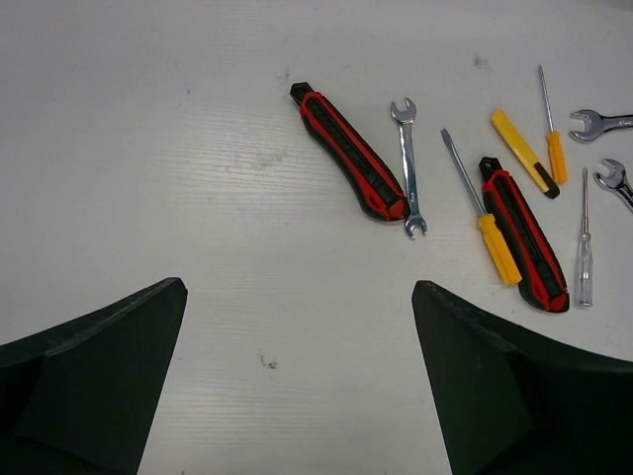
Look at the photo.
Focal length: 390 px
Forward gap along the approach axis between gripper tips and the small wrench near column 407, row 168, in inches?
8.2 in
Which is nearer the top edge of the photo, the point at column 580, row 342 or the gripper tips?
the gripper tips
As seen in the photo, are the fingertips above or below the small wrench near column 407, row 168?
below
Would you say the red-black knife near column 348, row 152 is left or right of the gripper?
right
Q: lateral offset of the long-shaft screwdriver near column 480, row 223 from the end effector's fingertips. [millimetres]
right 161 mm
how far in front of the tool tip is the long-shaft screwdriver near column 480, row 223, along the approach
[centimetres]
16.2 cm
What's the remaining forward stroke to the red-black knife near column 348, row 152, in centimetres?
20.3 cm
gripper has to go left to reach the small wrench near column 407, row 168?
no
